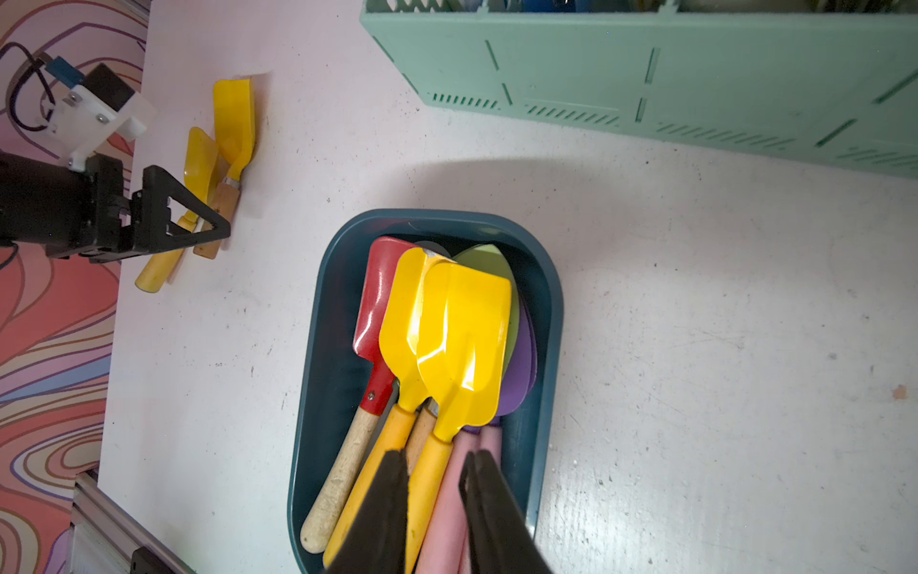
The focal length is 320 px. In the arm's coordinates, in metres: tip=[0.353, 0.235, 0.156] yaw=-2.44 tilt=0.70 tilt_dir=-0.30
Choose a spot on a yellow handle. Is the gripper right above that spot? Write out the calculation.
Yellow handle: at (397, 429)
Where the gripper would land: (523, 392)
Error right in the image ≈ -0.082 m
Error up in the image ≈ -0.025 m
Image right, in the arm's axes = (cos(yaw), sin(yaw)) = (cos(-2.44), sin(-2.44)) = (-0.764, -0.645)
Image up, in the arm's axes = (-sin(yaw), cos(yaw)) = (0.645, -0.764)
Move = error right × image right + error up × image up = -0.082 × (-0.764, -0.645) + (-0.025) × (0.645, -0.764) = (0.047, 0.072) m
New position = tip + move = (0.353, 0.235) + (0.047, 0.072) = (0.400, 0.307) m
Length of the move = √(0.047² + 0.072²) = 0.086 m
Lined up (within 0.02 m)? 0.086 ≥ 0.02, so no
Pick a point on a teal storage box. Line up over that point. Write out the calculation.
Teal storage box: at (336, 373)
Where the gripper would land: (523, 392)
Error right in the image ≈ -0.146 m
Error up in the image ≈ 0.003 m
Image right, in the arm's axes = (cos(yaw), sin(yaw)) = (cos(-2.44), sin(-2.44)) = (-0.764, -0.645)
Image up, in the arm's axes = (-sin(yaw), cos(yaw)) = (0.645, -0.764)
Move = error right × image right + error up × image up = -0.146 × (-0.764, -0.645) + 0.003 × (0.645, -0.764) = (0.113, 0.092) m
New position = tip + move = (0.353, 0.235) + (0.113, 0.092) = (0.466, 0.327) m
Length of the move = √(0.113² + 0.092²) = 0.146 m
Lined up already (within 0.02 m)? 0.146 ≥ 0.02, so no
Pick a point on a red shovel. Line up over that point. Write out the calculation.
Red shovel: at (387, 248)
Where the gripper would land: (523, 392)
Error right in the image ≈ -0.091 m
Error up in the image ≈ 0.090 m
Image right, in the arm's axes = (cos(yaw), sin(yaw)) = (cos(-2.44), sin(-2.44)) = (-0.764, -0.645)
Image up, in the arm's axes = (-sin(yaw), cos(yaw)) = (0.645, -0.764)
Move = error right × image right + error up × image up = -0.091 × (-0.764, -0.645) + 0.090 × (0.645, -0.764) = (0.128, -0.010) m
New position = tip + move = (0.353, 0.235) + (0.128, -0.010) = (0.481, 0.225) m
Length of the move = √(0.128² + (-0.010)²) = 0.128 m
Lined up already (within 0.02 m)? 0.128 ≥ 0.02, so no
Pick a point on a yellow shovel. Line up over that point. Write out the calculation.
Yellow shovel: at (234, 102)
Where the gripper would land: (523, 392)
Error right in the image ≈ -0.312 m
Error up in the image ≈ 0.266 m
Image right, in the arm's axes = (cos(yaw), sin(yaw)) = (cos(-2.44), sin(-2.44)) = (-0.764, -0.645)
Image up, in the arm's axes = (-sin(yaw), cos(yaw)) = (0.645, -0.764)
Move = error right × image right + error up × image up = -0.312 × (-0.764, -0.645) + 0.266 × (0.645, -0.764) = (0.410, -0.002) m
New position = tip + move = (0.353, 0.235) + (0.410, -0.002) = (0.763, 0.233) m
Length of the move = √(0.410² + (-0.002)²) = 0.410 m
Lined up already (within 0.02 m)? 0.410 ≥ 0.02, so no
